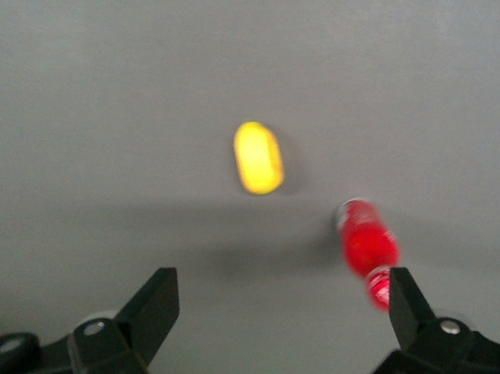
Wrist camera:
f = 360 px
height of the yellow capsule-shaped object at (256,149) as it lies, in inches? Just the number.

2.2

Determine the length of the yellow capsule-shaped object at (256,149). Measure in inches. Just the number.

3.3

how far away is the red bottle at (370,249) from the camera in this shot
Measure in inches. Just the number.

12.3

